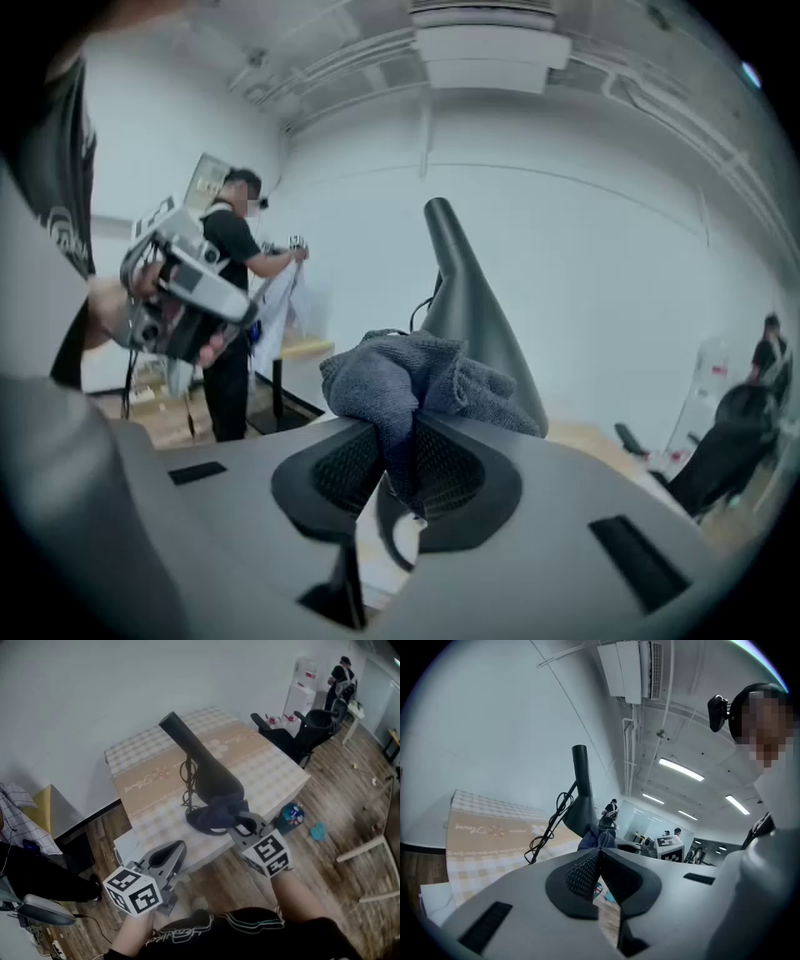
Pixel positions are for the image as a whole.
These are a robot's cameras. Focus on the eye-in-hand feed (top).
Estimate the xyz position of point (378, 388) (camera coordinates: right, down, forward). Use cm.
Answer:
(-1.0, 3.5, 9.1)

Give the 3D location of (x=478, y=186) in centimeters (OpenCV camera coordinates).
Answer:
(54.3, -87.0, 105.2)

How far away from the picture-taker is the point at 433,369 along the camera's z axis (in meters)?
0.103

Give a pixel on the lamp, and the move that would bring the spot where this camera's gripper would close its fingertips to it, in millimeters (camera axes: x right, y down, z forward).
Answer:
(468, 307), offset (75, -63, 67)

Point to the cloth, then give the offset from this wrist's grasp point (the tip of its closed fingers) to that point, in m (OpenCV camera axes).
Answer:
(413, 382), offset (0.015, -0.017, -0.005)

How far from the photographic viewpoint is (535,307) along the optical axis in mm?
956

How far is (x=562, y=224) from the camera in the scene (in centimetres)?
87.5

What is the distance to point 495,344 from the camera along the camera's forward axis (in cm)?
15.0

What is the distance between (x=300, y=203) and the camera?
163.4 centimetres

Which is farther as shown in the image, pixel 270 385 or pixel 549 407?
pixel 270 385

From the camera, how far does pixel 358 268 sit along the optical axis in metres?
1.383

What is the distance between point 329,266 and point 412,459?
1.593 metres

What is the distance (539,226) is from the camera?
3.053 ft

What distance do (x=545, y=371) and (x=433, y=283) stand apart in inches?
34.61

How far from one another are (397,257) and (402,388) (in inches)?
49.49

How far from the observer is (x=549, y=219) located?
902 mm

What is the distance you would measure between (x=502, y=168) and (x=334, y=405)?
1578 mm

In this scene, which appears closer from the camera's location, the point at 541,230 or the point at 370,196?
the point at 541,230
